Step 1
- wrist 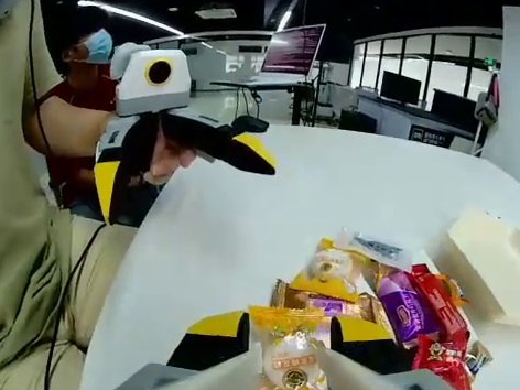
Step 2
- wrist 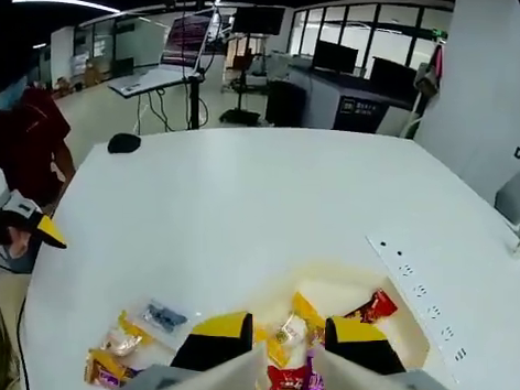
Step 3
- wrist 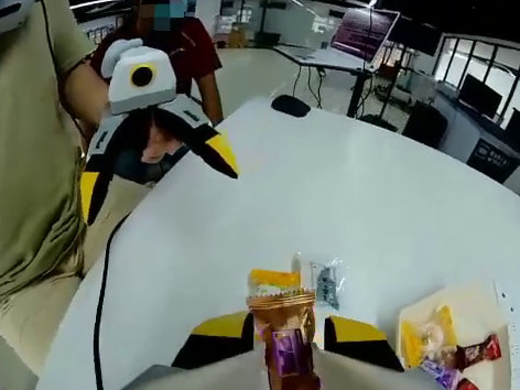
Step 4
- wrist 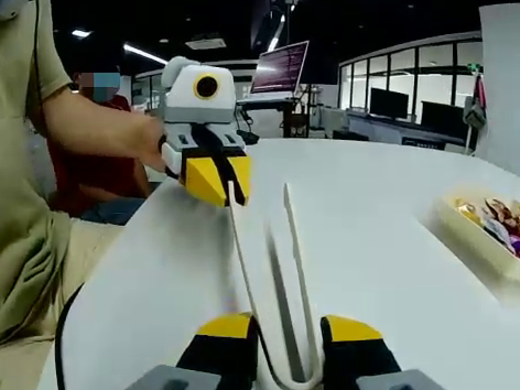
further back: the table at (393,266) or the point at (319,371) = table at (393,266)
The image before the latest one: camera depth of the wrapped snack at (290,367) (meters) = 0.10
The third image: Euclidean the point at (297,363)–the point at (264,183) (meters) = 0.26
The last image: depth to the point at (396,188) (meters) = 0.31
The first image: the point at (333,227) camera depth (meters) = 0.25
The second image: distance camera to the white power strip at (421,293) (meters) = 0.26
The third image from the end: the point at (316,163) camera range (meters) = 0.53
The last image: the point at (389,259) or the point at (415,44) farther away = point at (415,44)
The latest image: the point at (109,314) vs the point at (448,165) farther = point at (448,165)
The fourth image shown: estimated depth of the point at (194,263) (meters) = 0.17
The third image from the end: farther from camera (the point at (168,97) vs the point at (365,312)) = point at (168,97)
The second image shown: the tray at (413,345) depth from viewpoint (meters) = 0.18
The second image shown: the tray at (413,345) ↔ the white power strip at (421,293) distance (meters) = 0.10
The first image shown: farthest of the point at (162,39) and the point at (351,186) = point at (162,39)
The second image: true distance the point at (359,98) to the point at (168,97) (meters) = 2.94
